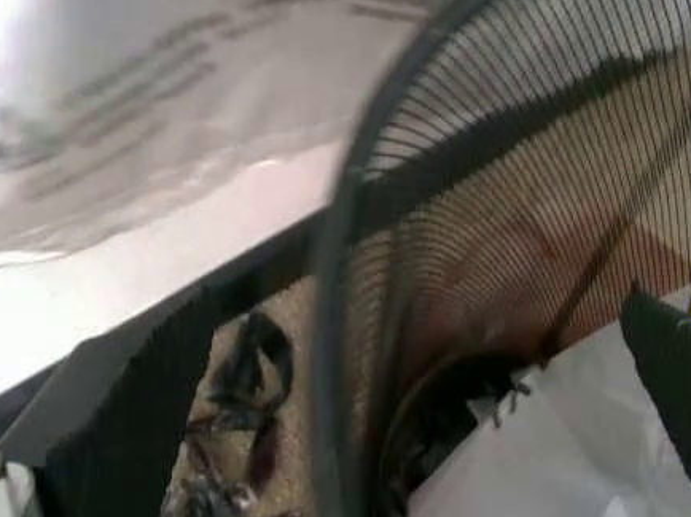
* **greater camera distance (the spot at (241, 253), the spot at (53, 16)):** The spot at (241, 253).
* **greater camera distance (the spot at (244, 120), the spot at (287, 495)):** The spot at (287, 495).
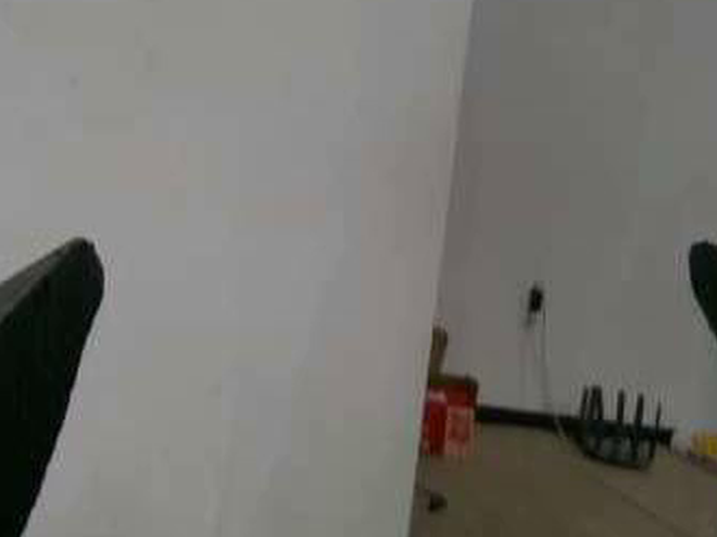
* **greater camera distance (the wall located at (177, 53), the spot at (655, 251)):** The spot at (655, 251).
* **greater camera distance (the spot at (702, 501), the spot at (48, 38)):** The spot at (702, 501).
